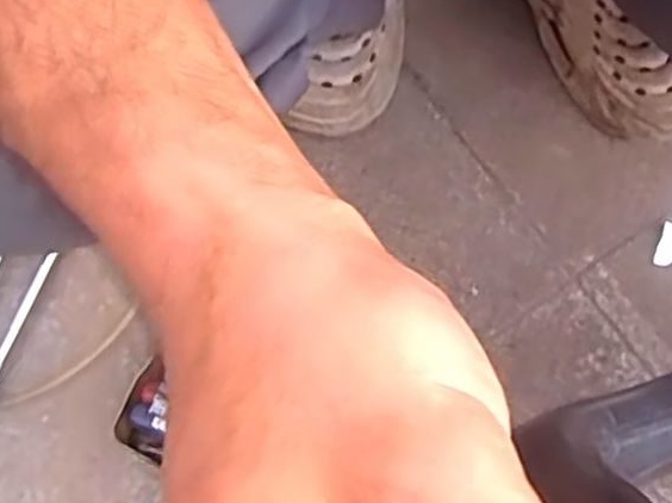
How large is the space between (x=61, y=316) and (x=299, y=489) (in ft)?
1.786

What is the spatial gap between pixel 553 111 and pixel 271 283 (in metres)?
0.567

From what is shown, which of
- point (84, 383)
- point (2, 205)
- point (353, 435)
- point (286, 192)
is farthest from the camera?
point (84, 383)

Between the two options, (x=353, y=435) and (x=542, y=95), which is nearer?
(x=353, y=435)

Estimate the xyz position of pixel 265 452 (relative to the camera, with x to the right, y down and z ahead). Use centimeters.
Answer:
(-1.2, 3.4, 14.1)

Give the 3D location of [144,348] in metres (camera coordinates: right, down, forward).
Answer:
(-0.140, 0.072, 0.631)

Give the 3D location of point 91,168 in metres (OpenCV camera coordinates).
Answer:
(-0.051, -0.017, 0.181)

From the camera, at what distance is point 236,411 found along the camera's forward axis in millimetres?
146

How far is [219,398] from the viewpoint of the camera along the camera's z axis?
0.149m

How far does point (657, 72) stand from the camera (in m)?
0.621

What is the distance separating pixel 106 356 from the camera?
630mm

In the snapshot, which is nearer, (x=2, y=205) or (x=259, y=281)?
(x=259, y=281)

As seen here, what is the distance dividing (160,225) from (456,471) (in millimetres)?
78

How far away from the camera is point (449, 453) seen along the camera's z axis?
5.20 inches

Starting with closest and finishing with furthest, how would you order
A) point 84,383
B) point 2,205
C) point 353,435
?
point 353,435 → point 2,205 → point 84,383

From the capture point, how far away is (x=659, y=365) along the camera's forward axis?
0.595m

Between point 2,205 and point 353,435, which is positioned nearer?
point 353,435

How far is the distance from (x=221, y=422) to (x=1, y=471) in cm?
53.2

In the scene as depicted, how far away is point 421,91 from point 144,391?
320 millimetres

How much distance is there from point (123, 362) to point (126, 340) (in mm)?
17

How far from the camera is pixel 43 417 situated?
621 mm

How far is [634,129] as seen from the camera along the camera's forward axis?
0.639 meters

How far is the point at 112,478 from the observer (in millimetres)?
605
